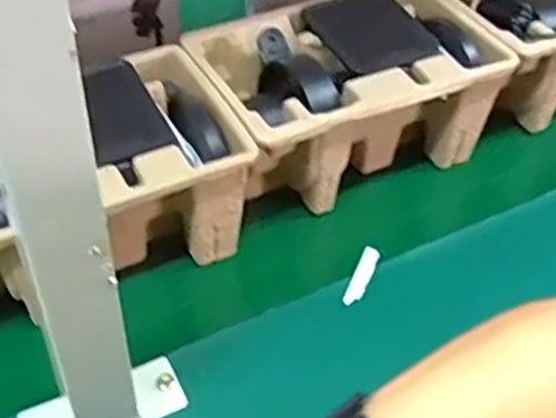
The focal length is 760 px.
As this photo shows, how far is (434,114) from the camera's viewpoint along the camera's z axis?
643mm

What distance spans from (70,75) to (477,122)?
42.2 cm

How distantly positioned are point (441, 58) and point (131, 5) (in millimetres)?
286

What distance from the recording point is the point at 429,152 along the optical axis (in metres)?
0.665

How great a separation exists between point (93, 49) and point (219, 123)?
224mm

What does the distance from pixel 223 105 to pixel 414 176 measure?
206 millimetres

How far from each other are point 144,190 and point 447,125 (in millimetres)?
281

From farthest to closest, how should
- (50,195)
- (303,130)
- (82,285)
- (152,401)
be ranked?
1. (303,130)
2. (152,401)
3. (82,285)
4. (50,195)

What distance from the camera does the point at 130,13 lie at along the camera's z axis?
69.2cm

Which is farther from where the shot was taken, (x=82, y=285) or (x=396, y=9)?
(x=396, y=9)

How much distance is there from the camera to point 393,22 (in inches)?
24.52

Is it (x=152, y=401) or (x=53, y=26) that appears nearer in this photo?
(x=53, y=26)

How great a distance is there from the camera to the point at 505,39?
1.992 ft

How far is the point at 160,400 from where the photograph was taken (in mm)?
481

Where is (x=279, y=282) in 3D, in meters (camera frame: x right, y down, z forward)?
(0.001, 0.061, 0.633)

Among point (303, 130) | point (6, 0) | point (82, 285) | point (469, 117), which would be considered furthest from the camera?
point (469, 117)

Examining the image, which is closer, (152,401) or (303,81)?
(152,401)

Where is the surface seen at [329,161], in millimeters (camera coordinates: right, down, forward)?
(39, -36, 572)

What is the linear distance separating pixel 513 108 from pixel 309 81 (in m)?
0.227

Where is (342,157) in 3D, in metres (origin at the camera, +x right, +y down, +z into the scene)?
(0.048, -0.040, 0.578)

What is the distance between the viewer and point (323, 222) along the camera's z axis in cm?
63.1

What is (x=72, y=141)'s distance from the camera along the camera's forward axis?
309 millimetres

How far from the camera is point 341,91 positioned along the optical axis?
57.0 centimetres
